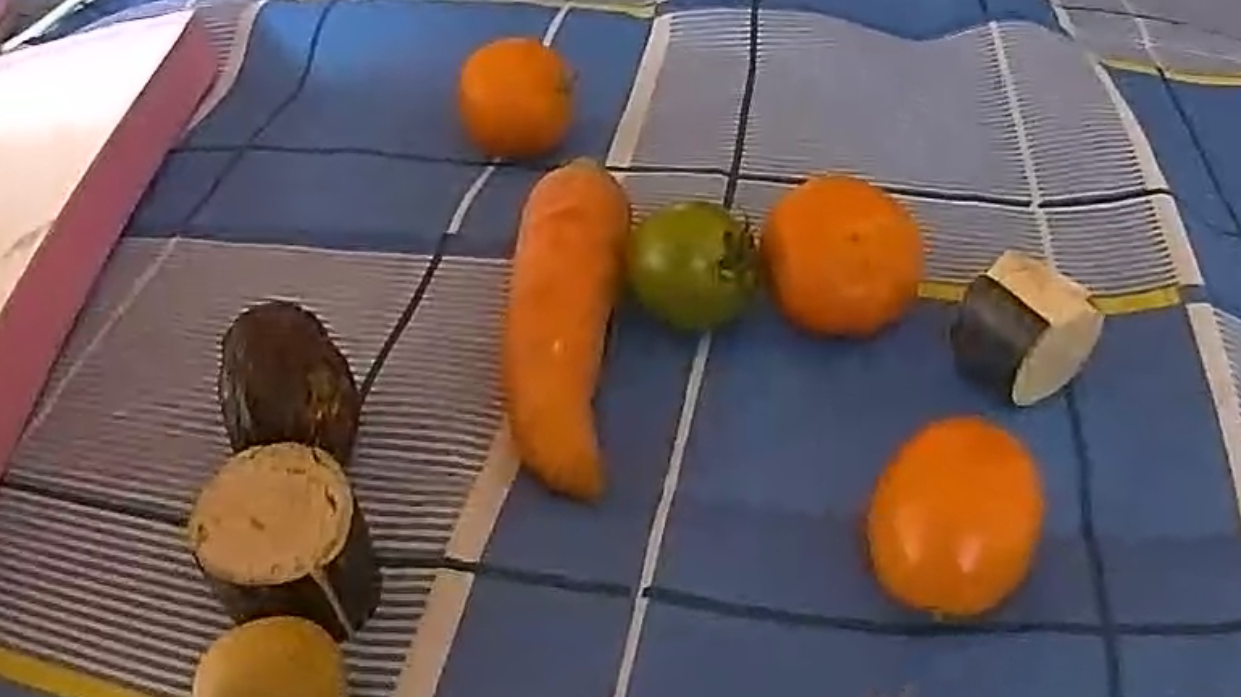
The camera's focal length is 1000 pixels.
Left/right direction to push the carrot to the orange at pixel (x=961, y=502): right.
From the camera's view, relative to the orange at pixel (x=961, y=502), the green fruit at pixel (x=691, y=263) is on the left.
The orange at pixel (x=961, y=502) is the target; the vertical direction the carrot needs to travel in the image is down.
Along the image's vertical axis, the orange at pixel (x=961, y=502) is displaced from the green fruit at pixel (x=691, y=263) in this direction: down.
